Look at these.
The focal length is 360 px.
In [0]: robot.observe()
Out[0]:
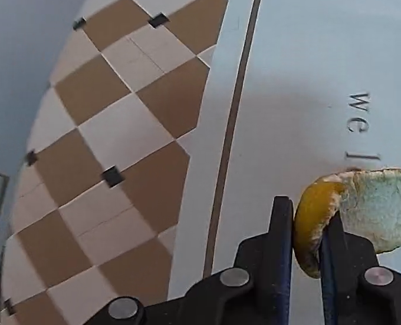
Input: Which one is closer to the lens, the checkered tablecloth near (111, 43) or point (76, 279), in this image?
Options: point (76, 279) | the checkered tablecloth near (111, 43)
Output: point (76, 279)
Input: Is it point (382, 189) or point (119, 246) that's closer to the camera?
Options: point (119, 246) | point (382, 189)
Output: point (382, 189)
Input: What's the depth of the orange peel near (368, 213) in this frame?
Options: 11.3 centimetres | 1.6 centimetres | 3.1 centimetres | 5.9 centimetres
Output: 11.3 centimetres
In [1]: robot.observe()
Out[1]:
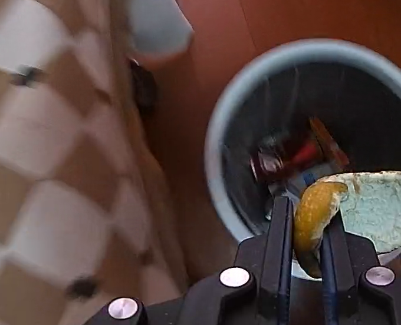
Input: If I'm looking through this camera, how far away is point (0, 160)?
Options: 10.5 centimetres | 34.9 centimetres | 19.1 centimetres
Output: 19.1 centimetres
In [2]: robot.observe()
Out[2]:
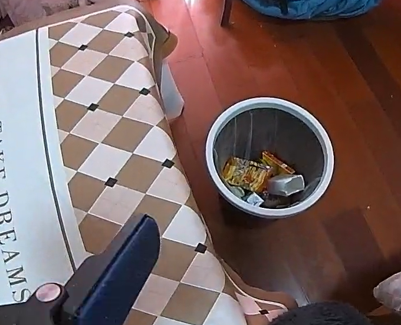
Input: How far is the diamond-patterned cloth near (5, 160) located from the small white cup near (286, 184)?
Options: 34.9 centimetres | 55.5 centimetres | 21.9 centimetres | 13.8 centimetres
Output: 55.5 centimetres
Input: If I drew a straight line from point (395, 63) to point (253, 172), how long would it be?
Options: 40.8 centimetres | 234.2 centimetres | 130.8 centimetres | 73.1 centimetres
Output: 73.1 centimetres
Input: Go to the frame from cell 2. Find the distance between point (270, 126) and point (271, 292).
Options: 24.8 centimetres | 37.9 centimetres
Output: 37.9 centimetres
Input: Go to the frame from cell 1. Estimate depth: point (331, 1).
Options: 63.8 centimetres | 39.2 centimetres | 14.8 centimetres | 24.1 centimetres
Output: 63.8 centimetres
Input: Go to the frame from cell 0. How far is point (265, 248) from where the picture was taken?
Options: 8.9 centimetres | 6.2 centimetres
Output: 8.9 centimetres
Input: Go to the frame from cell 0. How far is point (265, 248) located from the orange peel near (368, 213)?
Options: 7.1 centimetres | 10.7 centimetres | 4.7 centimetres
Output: 4.7 centimetres
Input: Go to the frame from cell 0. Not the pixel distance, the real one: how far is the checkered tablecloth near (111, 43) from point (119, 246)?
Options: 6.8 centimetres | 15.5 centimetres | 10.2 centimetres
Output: 15.5 centimetres
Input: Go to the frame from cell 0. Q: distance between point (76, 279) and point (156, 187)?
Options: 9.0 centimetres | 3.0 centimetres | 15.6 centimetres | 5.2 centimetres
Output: 9.0 centimetres
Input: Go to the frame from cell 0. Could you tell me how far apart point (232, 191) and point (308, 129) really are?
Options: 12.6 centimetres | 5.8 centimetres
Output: 5.8 centimetres
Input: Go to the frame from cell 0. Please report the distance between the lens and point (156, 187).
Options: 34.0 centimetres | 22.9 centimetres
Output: 22.9 centimetres
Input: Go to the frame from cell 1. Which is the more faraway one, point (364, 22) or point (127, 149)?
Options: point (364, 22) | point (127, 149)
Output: point (364, 22)
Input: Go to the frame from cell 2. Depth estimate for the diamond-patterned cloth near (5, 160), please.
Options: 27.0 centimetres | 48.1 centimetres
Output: 48.1 centimetres
